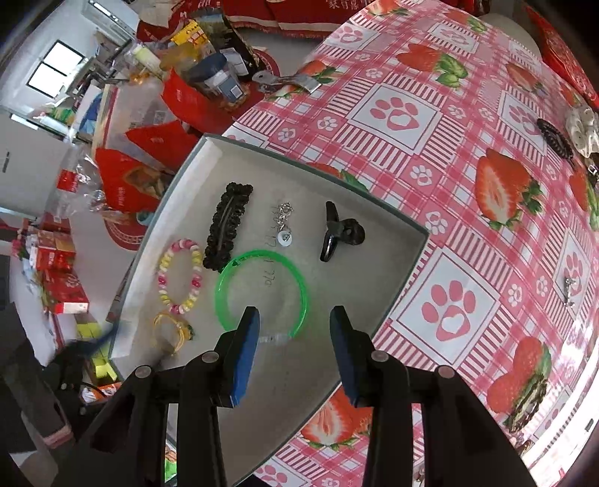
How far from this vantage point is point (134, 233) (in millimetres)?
535

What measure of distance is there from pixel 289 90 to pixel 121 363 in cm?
38.4

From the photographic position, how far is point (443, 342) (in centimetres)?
13.7

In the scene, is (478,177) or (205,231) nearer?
(478,177)

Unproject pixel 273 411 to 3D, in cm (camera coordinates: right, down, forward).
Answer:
(-1.7, 13.3, 16.4)

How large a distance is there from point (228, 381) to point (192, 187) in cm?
19.6

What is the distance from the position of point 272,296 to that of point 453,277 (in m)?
0.141

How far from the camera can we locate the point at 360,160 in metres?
0.174

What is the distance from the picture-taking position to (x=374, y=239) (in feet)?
0.520

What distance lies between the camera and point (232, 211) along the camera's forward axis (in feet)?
0.620

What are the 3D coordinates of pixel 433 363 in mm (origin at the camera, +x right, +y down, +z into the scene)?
(106, 82, 137)

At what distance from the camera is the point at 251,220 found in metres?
0.190

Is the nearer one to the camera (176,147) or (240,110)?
(176,147)

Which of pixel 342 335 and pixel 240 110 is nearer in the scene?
pixel 342 335

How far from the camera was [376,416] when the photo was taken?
0.054 m

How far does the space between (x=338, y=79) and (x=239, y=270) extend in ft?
0.732

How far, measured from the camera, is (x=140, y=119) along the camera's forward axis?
1.387ft

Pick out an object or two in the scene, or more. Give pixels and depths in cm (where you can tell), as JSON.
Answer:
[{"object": "green bangle", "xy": [262, 292]}, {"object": "pink strawberry tablecloth", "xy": [468, 150], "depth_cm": 14.4}, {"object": "yellow cord bracelet", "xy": [173, 330]}, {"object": "pink-yellow bead bracelet", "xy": [181, 276]}, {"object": "black snap clip", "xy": [228, 225], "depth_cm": 18.8}, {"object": "grey tray", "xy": [382, 240], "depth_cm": 15.6}]
